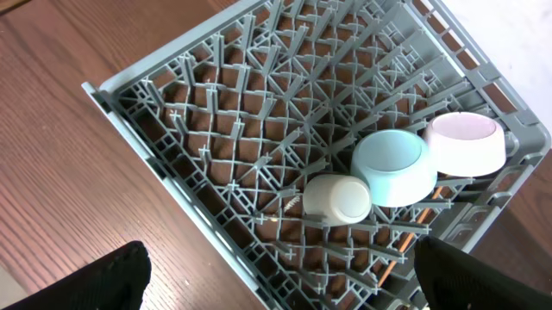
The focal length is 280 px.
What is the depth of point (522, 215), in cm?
51.5
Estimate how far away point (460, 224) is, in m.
0.423
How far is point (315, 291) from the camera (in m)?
0.408
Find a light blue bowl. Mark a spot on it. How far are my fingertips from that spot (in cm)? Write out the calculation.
Where the fingertips would meet: pixel (274, 254), depth ≈ 9.5 cm
Light blue bowl: pixel (392, 164), depth ≈ 36.7 cm
Ahead = object depth - fingertip depth = 36.7 - 9.5 = 27.2 cm
Right of the fingertips ≈ 15.1 cm
Down from the fingertips ≈ -2.2 cm
Straight-line distance = √(ahead² + right² + down²) = √(27.2² + 15.1² + (-2.2)²) = 31.2 cm
